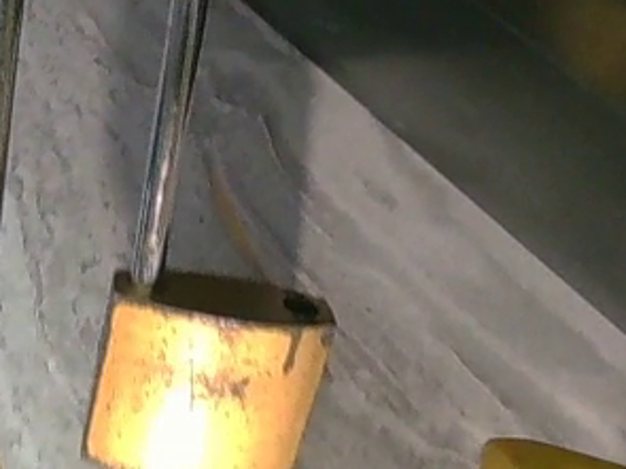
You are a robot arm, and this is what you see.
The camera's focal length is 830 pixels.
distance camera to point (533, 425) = 0.122 metres
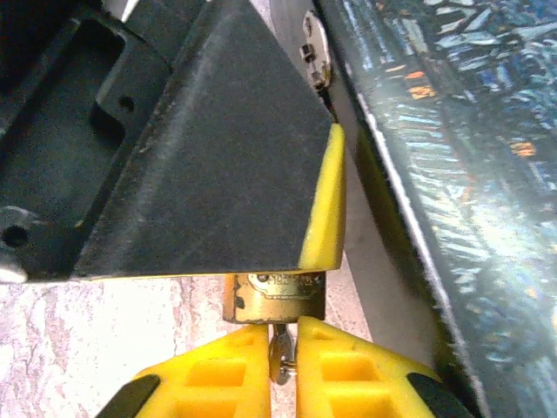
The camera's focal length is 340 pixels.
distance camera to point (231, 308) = 0.087 metres
